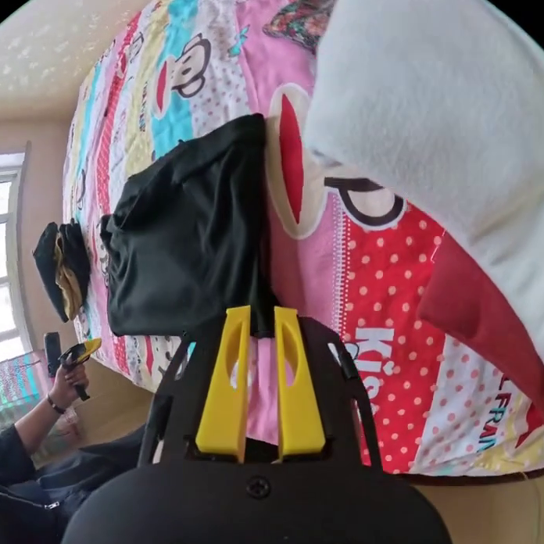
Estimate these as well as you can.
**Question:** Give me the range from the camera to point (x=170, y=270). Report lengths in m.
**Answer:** 0.31

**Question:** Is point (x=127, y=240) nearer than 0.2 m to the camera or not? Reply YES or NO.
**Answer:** NO.

